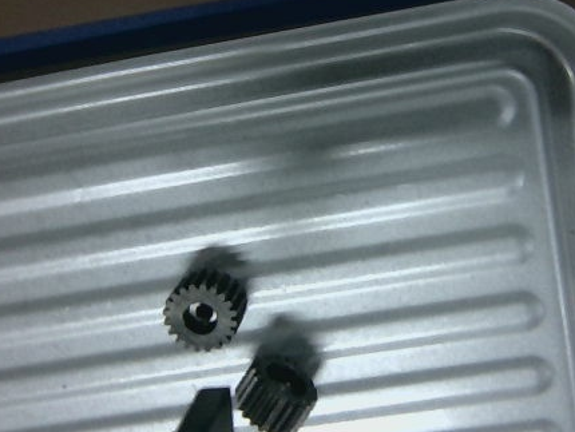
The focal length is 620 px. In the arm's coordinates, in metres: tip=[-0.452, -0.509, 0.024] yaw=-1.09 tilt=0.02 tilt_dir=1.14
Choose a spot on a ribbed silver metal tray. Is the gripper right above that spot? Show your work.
Ribbed silver metal tray: at (415, 171)
Spot straight below the gripper: (413, 365)
Error right in the picture ≈ 0.001 m
Error up in the picture ≈ 0.057 m
Picture right, in the arm's axes = (cos(yaw), sin(yaw)) = (cos(-1.09), sin(-1.09)) = (0.462, -0.887)
Picture up, in the arm's axes = (-sin(yaw), cos(yaw)) = (0.887, 0.462)
Move = error right × picture right + error up × picture up = 0.001 × (0.462, -0.887) + 0.057 × (0.887, 0.462) = (0.051, 0.025) m
New position = tip + move = (-0.452, -0.509) + (0.051, 0.025) = (-0.401, -0.484) m
Distance to move = √(0.051² + 0.025²) = 0.057 m
Lined up (within 0.02 m)? 0.057 ≥ 0.02, so no
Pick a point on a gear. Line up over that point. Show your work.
Gear: at (203, 309)
Spot straight below the gripper: (413, 365)
Error right in the picture ≈ -0.060 m
Error up in the picture ≈ 0.018 m
Picture right, in the arm's axes = (cos(yaw), sin(yaw)) = (cos(-1.09), sin(-1.09)) = (0.462, -0.887)
Picture up, in the arm's axes = (-sin(yaw), cos(yaw)) = (0.887, 0.462)
Move = error right × picture right + error up × picture up = -0.060 × (0.462, -0.887) + 0.018 × (0.887, 0.462) = (-0.012, 0.062) m
New position = tip + move = (-0.452, -0.509) + (-0.012, 0.062) = (-0.464, -0.447) m
Distance to move = √((-0.012)² + 0.062²) = 0.063 m
Lined up before moving (within 0.02 m)? 0.063 ≥ 0.02, so no
